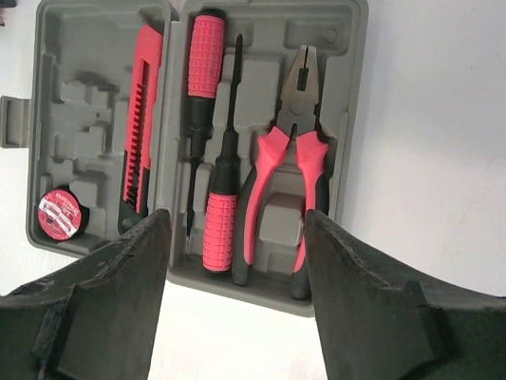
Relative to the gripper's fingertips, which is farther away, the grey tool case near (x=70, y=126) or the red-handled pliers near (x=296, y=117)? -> The grey tool case.
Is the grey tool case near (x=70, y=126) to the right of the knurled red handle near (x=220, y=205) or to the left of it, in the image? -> Left.
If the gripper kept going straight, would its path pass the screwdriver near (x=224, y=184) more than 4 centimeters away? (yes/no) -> Yes.
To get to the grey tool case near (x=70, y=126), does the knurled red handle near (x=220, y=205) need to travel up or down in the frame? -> Up.
